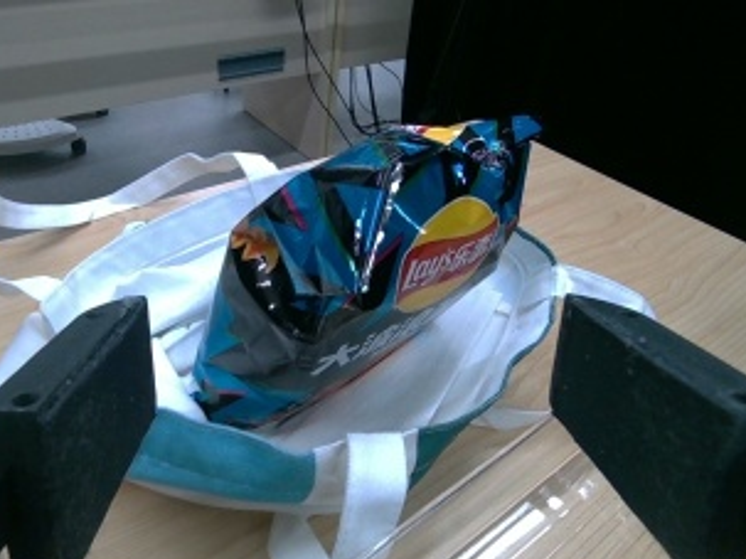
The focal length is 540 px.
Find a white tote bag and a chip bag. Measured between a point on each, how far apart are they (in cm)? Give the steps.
White tote bag: at (336, 464), depth: about 21.1 cm
Chip bag: at (375, 237), depth: about 19.3 cm
Difference in the image plane: about 8.9 cm
Depth difference = 21.1 - 19.3 = 1.8 cm
Straight-line distance = sqrt(difference in the image plane^2 + depth difference^2) = sqrt(8.9^2 + 1.8^2) = 9.1 cm
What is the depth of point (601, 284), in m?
0.304
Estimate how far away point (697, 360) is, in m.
0.073
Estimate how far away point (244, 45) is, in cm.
145.7
